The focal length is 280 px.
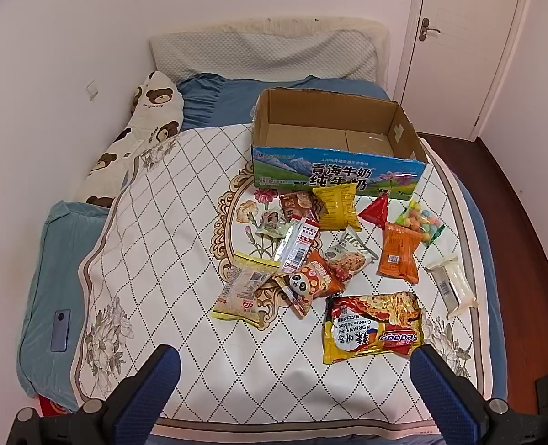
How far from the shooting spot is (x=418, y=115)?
1.725 m

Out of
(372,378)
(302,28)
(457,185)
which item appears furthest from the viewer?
(302,28)

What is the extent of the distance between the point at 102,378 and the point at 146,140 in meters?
1.185

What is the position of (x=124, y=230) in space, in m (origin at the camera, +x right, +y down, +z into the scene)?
(-0.314, 0.009, 0.530)

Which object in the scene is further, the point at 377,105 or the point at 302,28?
the point at 302,28

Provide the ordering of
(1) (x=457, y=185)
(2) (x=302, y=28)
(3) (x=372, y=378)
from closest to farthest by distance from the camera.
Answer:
(3) (x=372, y=378) < (1) (x=457, y=185) < (2) (x=302, y=28)

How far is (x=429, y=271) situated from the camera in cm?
43.1

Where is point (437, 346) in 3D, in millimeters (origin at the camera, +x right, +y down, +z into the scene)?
(258, 188, 356)

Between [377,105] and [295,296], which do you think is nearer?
[295,296]

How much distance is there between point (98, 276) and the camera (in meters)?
0.462

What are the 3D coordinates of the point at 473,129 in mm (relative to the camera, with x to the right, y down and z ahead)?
(1536, -795, 1725)

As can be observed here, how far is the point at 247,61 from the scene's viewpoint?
149.9 centimetres

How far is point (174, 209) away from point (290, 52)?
51.98 inches

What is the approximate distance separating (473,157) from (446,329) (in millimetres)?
1893

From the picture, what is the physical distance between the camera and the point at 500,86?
1.343m

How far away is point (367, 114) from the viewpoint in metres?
0.622

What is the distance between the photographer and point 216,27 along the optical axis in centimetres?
132.0

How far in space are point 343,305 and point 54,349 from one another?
2.653 ft

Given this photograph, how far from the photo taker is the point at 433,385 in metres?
0.080

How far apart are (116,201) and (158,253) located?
0.237m

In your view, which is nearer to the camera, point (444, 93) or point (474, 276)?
point (474, 276)

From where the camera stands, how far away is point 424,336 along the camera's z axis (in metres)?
0.366

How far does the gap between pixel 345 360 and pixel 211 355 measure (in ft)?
0.667
